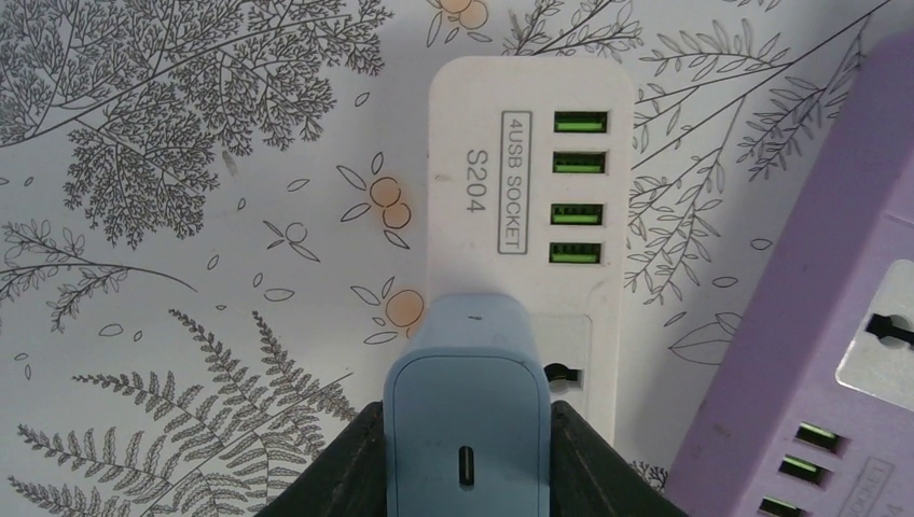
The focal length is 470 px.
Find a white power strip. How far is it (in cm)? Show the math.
Location: (531, 115)
Edges: (429, 239), (624, 250)
Apparent size = sqrt((624 - 429)^2 + (250 - 239)^2) = 195 px
Actual size: about 4.8 cm
Distance from the camera = focal length * actual size / apparent size = 470 * 4.8 / 195 = 11.6 cm
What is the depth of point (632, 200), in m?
0.14
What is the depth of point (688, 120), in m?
0.14
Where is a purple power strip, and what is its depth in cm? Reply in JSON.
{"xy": [798, 449], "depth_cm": 11.8}
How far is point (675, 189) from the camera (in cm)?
14.0
